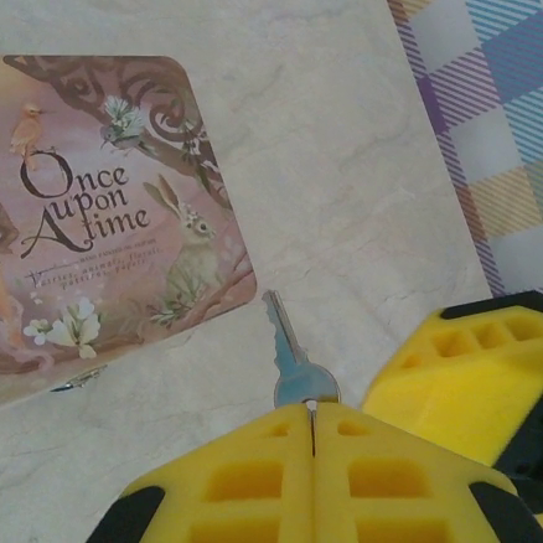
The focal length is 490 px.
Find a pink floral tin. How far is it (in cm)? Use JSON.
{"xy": [57, 246], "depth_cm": 26.3}
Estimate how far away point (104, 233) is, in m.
0.28
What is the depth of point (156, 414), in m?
0.36
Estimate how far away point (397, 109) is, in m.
0.64
